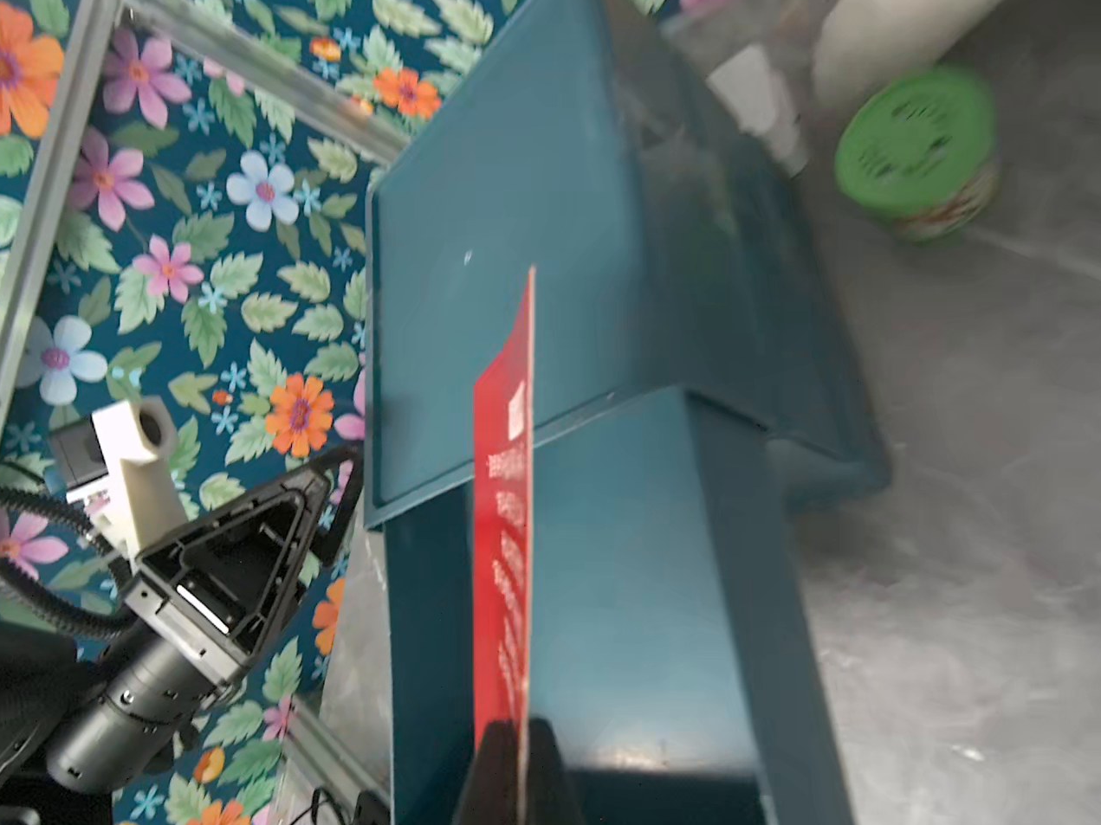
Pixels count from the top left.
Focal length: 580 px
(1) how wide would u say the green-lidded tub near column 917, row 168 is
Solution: Roughly 7.7 cm
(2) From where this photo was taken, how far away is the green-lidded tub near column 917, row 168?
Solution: Roughly 29.4 cm
